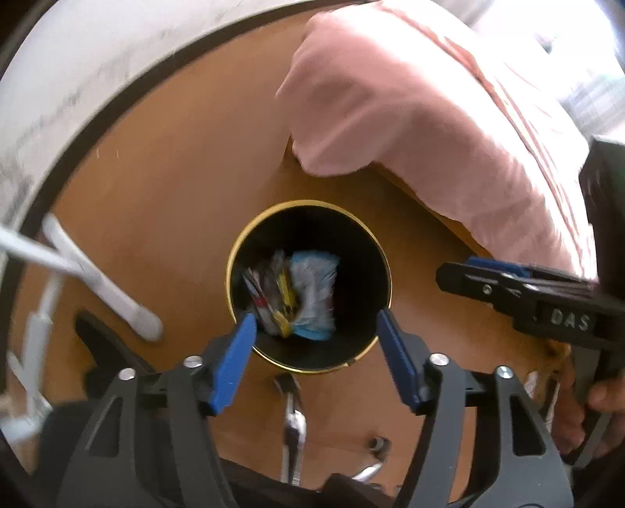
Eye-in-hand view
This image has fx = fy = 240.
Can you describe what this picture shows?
A wide-angle view looks down on a round bin with some wrappers inside, with pink bedding to one side, a white stand-like object to the other, and blue-tipped gripper jaws in the foreground.

Is the point at x=415, y=149 nearer to the point the photo was taken from than the point at x=246, y=161? Return a boolean.
True

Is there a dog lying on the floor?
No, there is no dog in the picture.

Can you tell how far the round black bin at x=309, y=218 is from the camera in cm?
39.9

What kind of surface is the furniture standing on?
A brown, wood-look floor.

How far does the blue-and-white plastic wrapper at x=315, y=297 lie from the point of view of this shot in cm?
44.9

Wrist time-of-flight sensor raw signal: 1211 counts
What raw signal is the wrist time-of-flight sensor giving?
The wrist time-of-flight sensor is giving a raw signal of 1211 counts.

